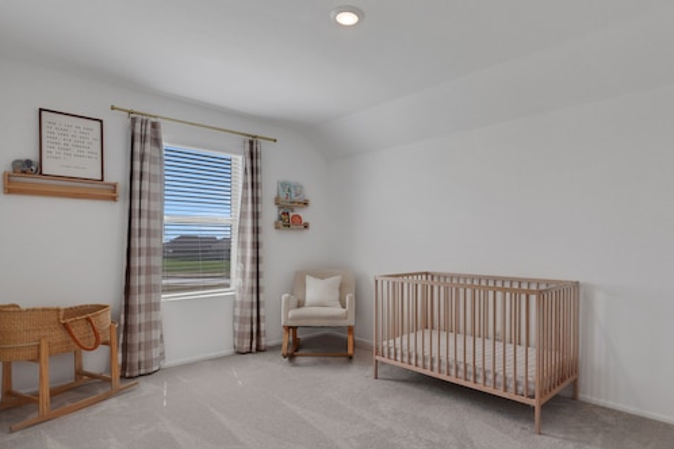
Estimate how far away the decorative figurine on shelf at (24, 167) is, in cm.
271.9
